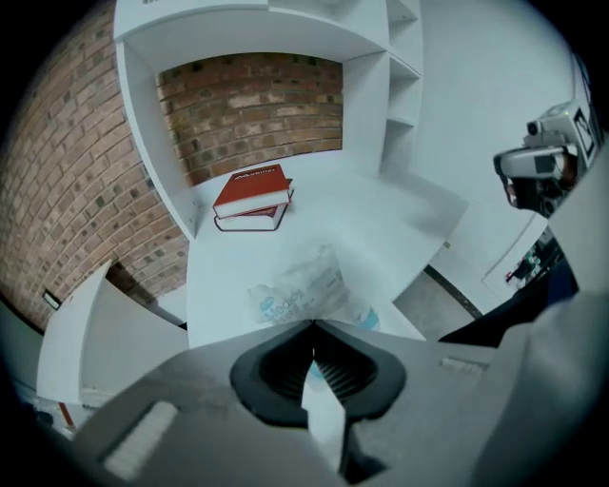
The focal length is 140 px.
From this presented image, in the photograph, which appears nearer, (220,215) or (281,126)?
(220,215)

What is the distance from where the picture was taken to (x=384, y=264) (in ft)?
0.79

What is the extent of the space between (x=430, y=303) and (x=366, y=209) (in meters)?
1.19

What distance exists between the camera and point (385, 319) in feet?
0.58

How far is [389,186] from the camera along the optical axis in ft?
1.56

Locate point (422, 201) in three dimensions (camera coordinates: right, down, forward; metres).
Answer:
(0.389, -0.154, 0.401)

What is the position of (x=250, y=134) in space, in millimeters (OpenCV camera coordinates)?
(-228, -443, 462)

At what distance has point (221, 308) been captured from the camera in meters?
0.20

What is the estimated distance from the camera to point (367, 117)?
42.9 centimetres

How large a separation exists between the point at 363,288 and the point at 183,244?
30.36 inches

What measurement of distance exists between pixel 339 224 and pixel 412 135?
2.217 feet

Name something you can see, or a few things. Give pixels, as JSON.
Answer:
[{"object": "brick wall", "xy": [249, 105]}]

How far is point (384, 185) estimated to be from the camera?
48.2 centimetres

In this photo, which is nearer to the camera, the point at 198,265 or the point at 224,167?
the point at 198,265

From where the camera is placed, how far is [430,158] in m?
0.49

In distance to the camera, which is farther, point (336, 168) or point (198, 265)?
point (336, 168)

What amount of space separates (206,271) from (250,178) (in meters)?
0.27

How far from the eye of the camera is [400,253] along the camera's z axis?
25.7 centimetres
